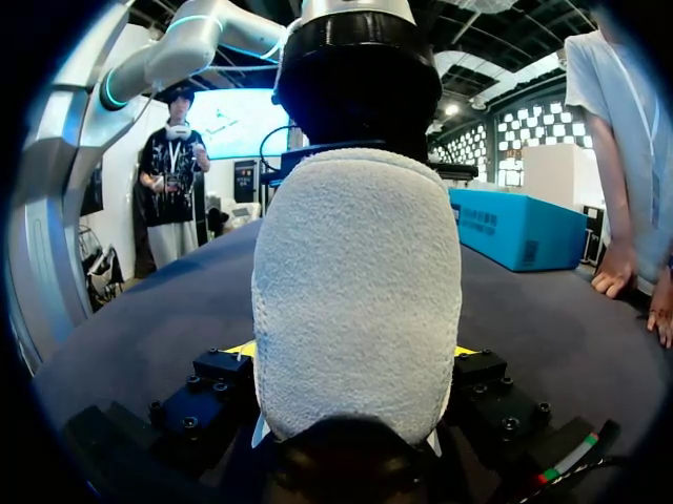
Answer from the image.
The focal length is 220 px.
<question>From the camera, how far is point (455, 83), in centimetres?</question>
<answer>About 391.9 cm.</answer>
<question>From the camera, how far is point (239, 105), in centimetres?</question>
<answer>About 135.5 cm.</answer>
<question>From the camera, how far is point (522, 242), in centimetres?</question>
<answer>About 31.1 cm.</answer>
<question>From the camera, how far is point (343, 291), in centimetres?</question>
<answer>About 5.4 cm.</answer>
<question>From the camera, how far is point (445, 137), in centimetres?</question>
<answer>About 615.0 cm.</answer>
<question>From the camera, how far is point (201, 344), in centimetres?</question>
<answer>About 14.3 cm.</answer>
